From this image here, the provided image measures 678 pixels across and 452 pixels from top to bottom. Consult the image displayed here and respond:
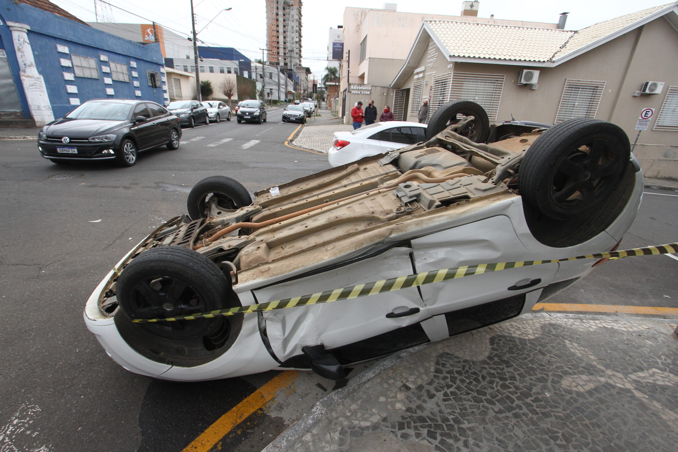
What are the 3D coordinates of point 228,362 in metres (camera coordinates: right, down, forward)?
(-0.71, 0.88, 2.13)

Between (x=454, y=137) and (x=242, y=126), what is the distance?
745 inches

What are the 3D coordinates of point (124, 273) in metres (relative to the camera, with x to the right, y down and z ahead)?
(-1.35, 0.30, 2.07)

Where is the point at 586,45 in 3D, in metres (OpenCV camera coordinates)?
(8.99, -6.55, 11.95)

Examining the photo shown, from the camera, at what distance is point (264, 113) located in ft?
78.2

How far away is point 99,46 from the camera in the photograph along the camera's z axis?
56.2 feet

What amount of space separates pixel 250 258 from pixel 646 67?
57.0 ft

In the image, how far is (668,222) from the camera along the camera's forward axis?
21.4 ft

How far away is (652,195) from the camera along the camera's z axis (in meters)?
8.99

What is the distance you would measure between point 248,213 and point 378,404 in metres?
2.07

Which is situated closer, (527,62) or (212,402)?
(212,402)

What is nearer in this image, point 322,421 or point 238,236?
point 322,421

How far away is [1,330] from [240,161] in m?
7.83

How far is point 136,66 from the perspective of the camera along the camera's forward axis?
20.4 meters

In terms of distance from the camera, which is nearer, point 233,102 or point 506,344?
point 506,344

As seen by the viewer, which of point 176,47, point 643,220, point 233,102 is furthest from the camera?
point 176,47

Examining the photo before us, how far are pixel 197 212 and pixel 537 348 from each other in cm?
367

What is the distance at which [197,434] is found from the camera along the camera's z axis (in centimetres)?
204

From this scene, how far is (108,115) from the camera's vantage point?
8.61m

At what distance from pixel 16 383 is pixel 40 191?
5.63 metres

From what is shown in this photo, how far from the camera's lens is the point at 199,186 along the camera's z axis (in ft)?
12.5

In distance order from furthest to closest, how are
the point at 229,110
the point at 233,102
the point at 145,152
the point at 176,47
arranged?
the point at 176,47 → the point at 233,102 → the point at 229,110 → the point at 145,152

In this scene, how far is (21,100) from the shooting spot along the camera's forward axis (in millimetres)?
13367
